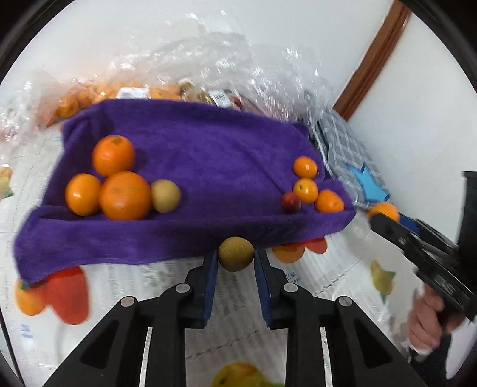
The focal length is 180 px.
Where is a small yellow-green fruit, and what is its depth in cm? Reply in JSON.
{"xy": [236, 254], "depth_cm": 11.5}
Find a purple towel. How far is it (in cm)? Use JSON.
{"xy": [209, 167], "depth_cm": 20.6}
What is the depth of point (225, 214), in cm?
17.4
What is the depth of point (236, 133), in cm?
27.3
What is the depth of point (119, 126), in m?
0.196
